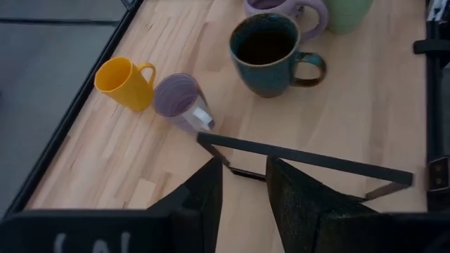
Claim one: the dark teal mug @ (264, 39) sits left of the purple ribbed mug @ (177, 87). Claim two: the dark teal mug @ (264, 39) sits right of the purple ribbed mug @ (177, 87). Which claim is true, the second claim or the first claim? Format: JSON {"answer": "the second claim"}
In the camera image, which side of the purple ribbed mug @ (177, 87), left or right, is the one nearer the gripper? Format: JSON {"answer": "right"}
